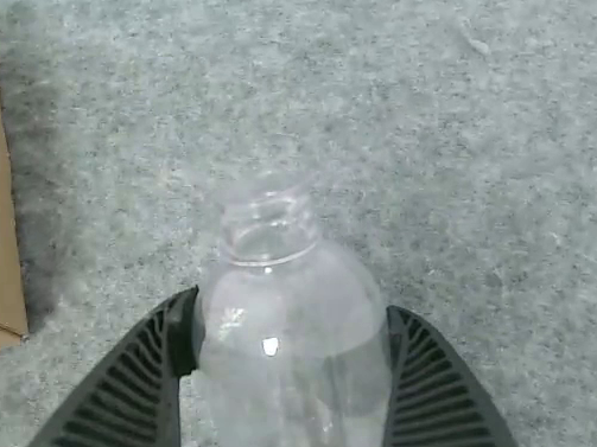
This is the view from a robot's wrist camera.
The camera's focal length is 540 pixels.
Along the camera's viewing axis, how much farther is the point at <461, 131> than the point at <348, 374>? about 4.3 in
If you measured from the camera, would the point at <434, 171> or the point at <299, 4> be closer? the point at <434, 171>
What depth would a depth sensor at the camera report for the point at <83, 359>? about 8.0 in
